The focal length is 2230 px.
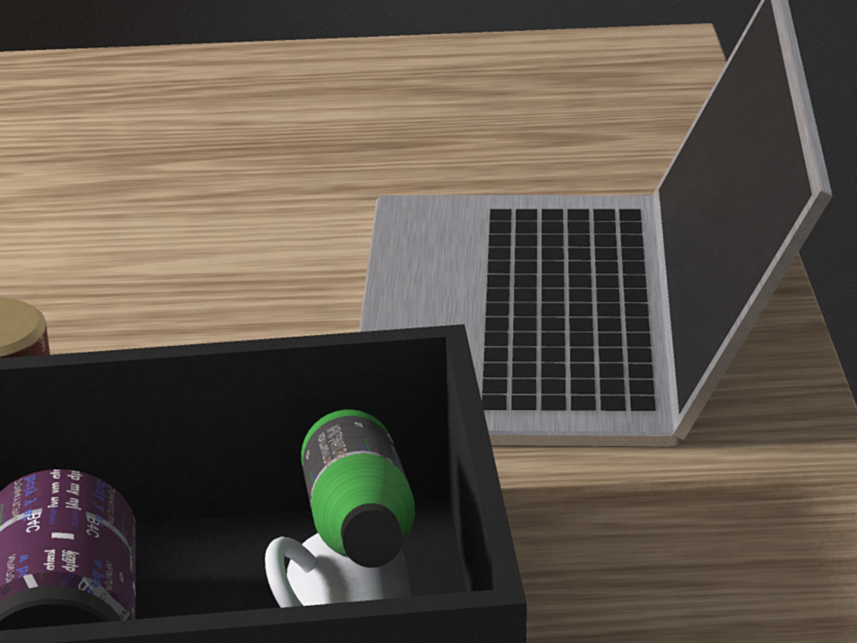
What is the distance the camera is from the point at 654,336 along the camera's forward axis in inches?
58.81

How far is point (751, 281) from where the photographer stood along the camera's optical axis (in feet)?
4.464

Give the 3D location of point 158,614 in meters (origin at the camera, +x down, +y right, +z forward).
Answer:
(0.167, -0.154, 1.272)

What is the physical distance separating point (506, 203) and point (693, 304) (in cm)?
24.1

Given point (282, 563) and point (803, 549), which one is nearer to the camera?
point (282, 563)

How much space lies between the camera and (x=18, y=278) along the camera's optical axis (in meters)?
1.602

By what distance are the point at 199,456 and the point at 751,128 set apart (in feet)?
1.435

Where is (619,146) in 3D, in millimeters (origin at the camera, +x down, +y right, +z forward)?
(-138, 151, 1755)

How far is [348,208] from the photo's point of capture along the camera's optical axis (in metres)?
1.678

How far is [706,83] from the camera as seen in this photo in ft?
6.060

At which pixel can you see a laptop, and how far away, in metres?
(618, 270), 1.568 metres

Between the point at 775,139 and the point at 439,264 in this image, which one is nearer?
the point at 775,139

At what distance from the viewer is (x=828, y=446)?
1402 mm

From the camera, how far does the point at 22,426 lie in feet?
4.265

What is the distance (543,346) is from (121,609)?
410mm

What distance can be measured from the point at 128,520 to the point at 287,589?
5.55 inches

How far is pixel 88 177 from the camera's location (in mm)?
1731
